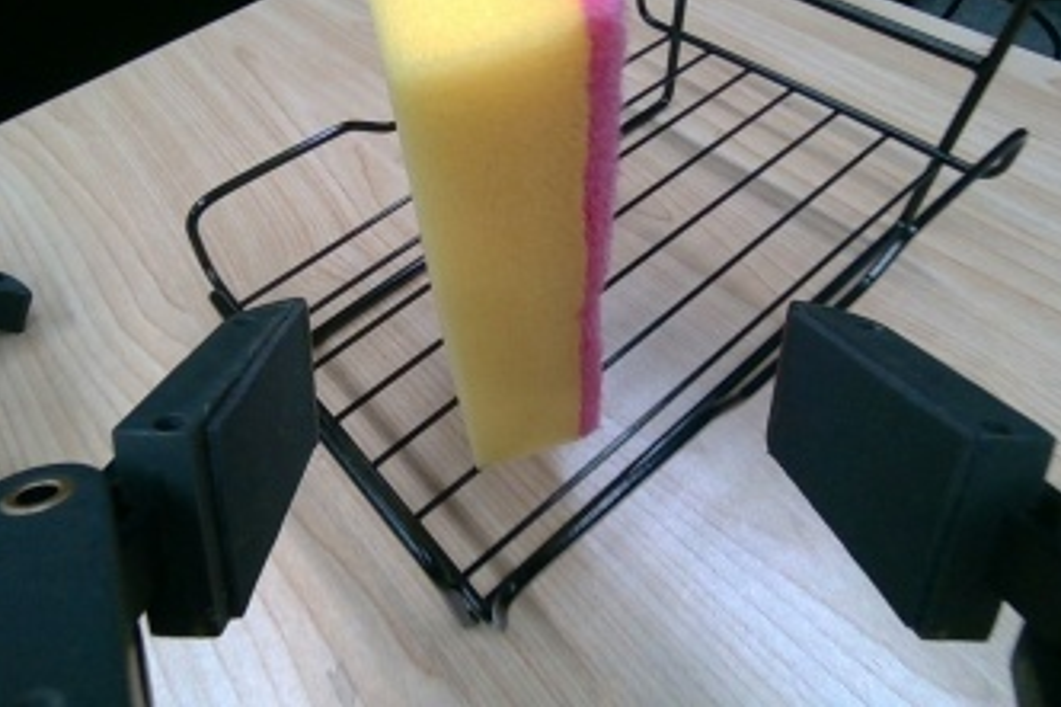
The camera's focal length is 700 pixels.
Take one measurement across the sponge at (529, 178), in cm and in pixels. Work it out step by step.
Real size ≈ 2.8 cm
Edges: (416, 204), (616, 159)
Size in the image = sqrt((616 - 416)^2 + (204 - 159)^2) = 205 px
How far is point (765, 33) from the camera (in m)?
0.32
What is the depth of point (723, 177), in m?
0.26
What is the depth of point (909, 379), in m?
0.08
